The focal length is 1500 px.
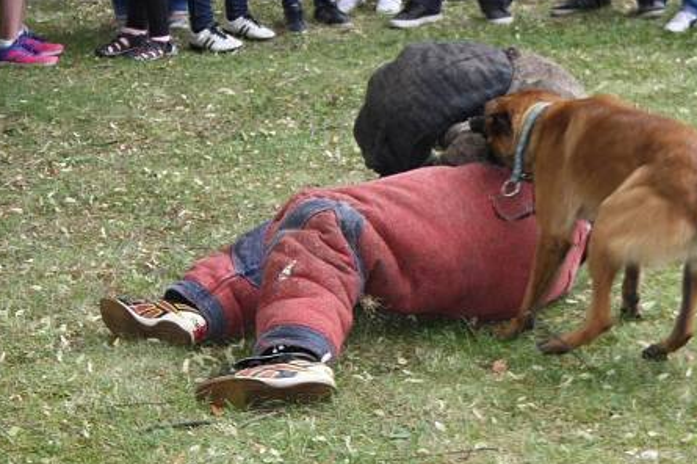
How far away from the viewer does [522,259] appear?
4966 millimetres

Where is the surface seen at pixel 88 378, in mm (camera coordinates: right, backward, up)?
(-797, -4648, -450)

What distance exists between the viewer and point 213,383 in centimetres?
436

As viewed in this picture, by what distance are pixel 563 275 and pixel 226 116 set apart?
325cm

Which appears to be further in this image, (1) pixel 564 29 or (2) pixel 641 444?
(1) pixel 564 29

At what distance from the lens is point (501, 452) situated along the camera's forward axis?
4.15 metres

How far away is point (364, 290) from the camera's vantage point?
476 cm

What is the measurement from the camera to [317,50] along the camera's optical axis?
30.8 ft

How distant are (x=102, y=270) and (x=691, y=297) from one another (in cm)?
228

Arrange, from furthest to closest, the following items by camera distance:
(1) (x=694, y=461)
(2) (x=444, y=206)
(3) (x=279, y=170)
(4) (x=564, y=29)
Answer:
1. (4) (x=564, y=29)
2. (3) (x=279, y=170)
3. (2) (x=444, y=206)
4. (1) (x=694, y=461)

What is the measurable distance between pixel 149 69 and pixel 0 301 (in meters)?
3.80

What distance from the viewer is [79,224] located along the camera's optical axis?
628 centimetres

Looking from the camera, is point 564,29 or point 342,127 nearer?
point 342,127

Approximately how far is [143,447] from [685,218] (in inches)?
65.6

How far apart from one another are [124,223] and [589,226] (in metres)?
2.09

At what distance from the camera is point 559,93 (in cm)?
511

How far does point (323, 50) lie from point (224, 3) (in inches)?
57.6

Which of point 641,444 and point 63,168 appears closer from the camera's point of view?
point 641,444

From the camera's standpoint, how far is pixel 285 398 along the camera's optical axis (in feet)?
14.2

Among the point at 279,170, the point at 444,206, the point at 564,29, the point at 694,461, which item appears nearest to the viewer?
the point at 694,461

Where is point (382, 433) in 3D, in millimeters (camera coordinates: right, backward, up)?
(98, -4257, -573)

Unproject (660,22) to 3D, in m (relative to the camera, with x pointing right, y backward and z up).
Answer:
(2.08, -9.94, 1.40)

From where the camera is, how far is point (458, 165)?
5.02 metres
